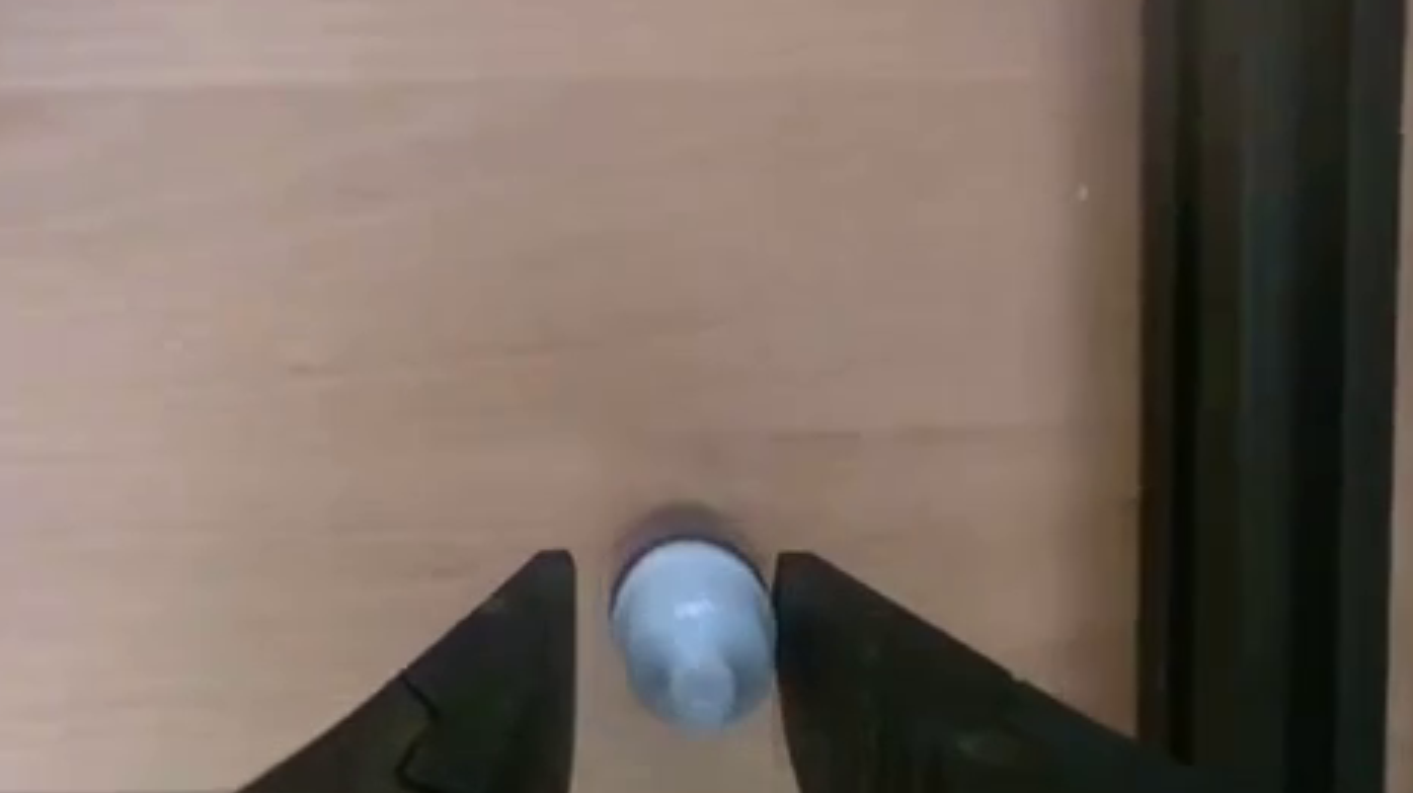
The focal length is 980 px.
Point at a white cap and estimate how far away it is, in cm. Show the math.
Position in the image: (691, 651)
Edge pixels: (694, 536), (694, 727)
Size in pixels = 727 − 536 = 191 px
Actual size ≈ 2.1 cm
Depth = focal length × actual size / size in pixels = 980 × 2.1 / 191 = 10.8 cm
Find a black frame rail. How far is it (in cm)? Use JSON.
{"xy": [1274, 347], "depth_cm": 11.9}
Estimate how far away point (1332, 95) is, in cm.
11.6
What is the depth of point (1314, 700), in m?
0.12
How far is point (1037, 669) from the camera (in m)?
0.14
